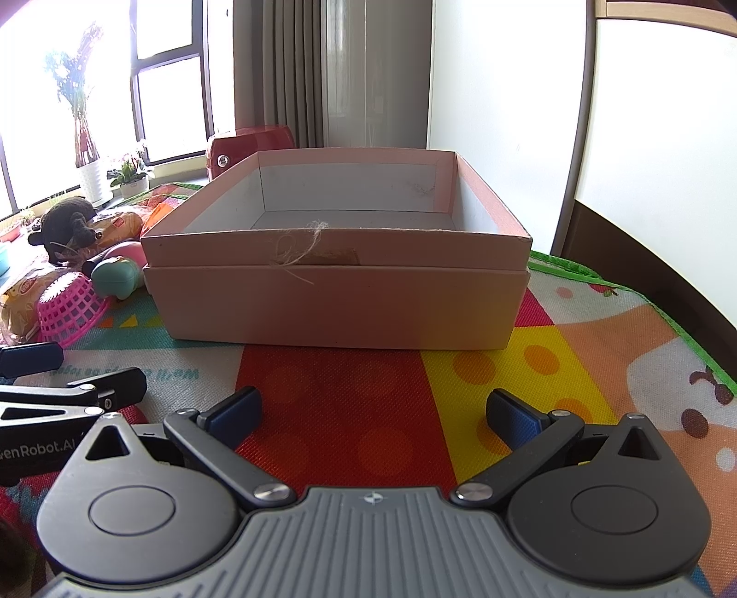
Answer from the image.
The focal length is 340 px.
What depth does the camera see point (578, 278) at (cm)? Number only.
Answer:
24.1
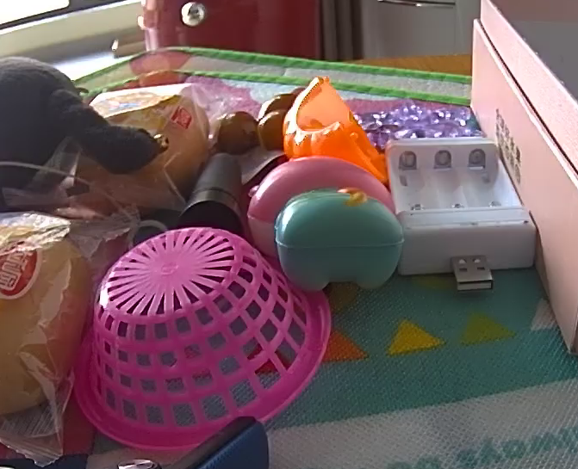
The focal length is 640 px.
What depth does the camera see point (332, 353) at (cm)? Number only.
Answer:
18.5
